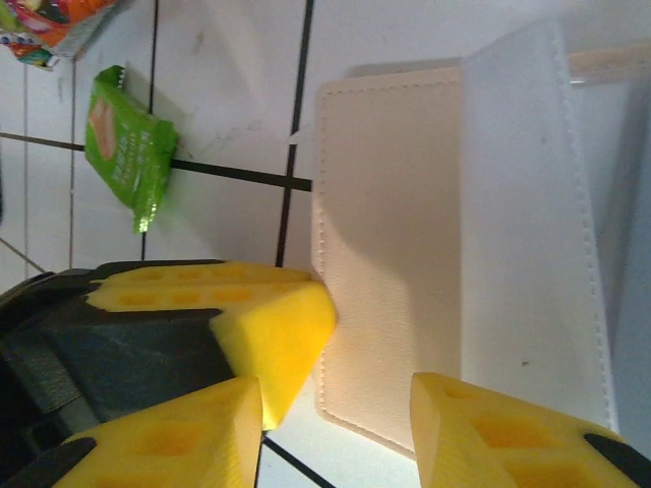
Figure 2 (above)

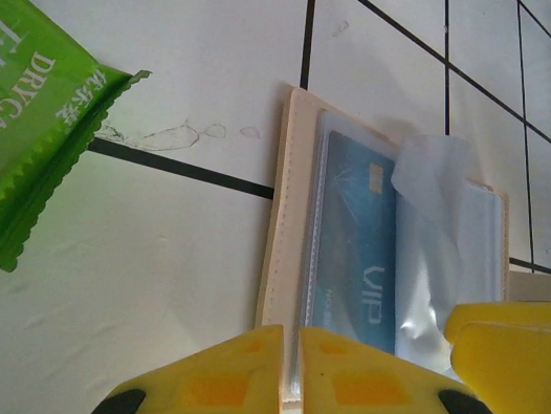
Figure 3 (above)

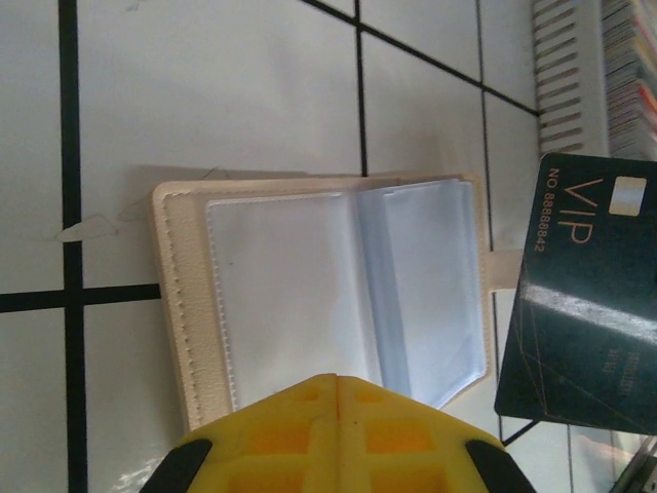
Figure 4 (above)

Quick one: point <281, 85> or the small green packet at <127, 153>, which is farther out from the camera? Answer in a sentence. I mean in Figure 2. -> The small green packet at <127, 153> is the more distant one.
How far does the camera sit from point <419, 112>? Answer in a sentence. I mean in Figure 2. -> I'd estimate 4.0 in.
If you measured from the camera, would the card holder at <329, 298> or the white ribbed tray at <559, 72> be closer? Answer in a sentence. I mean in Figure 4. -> The nearer one is the card holder.
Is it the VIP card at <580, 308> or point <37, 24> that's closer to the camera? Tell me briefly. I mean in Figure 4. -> Looks like point <37, 24>.
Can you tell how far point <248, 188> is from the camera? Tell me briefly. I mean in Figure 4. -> Roughly 4.9 in from the viewpoint.
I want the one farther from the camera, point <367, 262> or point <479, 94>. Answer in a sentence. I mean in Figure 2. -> Point <367, 262> is further away.
